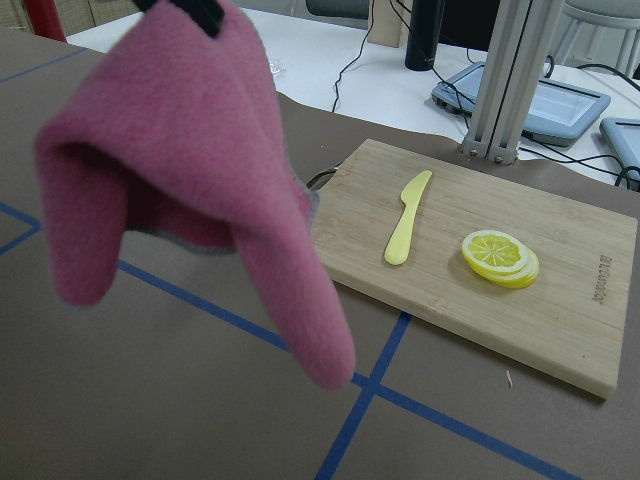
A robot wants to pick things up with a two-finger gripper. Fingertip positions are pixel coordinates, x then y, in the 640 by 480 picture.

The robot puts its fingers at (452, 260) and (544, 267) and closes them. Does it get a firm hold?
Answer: Yes

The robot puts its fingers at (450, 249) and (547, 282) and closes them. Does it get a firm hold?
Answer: Yes

